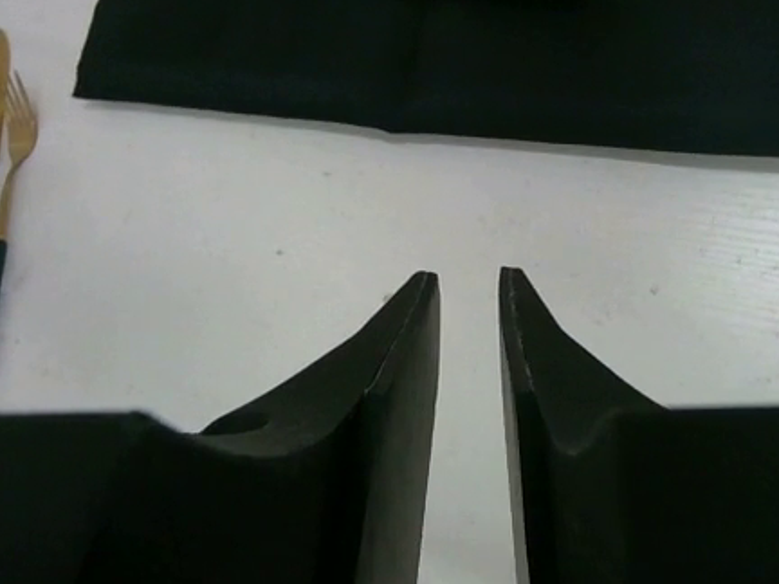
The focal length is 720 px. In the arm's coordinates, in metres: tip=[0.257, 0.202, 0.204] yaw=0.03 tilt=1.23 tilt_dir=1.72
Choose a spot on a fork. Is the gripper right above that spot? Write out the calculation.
Fork: at (18, 110)
Spot straight below the gripper: (612, 366)
Offset right in the picture ≈ -0.379 m
Offset up in the picture ≈ 0.177 m
Picture right, in the arm's axes = (cos(yaw), sin(yaw)) = (cos(0.03), sin(0.03)) = (1.000, 0.030)
Picture up, in the arm's axes = (-sin(yaw), cos(yaw)) = (-0.030, 1.000)
Move = offset right * picture right + offset up * picture up = -0.379 * (1.000, 0.030) + 0.177 * (-0.030, 1.000) = (-0.384, 0.166) m
New position = tip + move = (0.257, 0.202) + (-0.384, 0.166) = (-0.127, 0.368) m
Length of the move = sqrt((-0.384)^2 + 0.166^2) = 0.418 m
Lined up (within 0.02 m)? 0.418 >= 0.02, so no
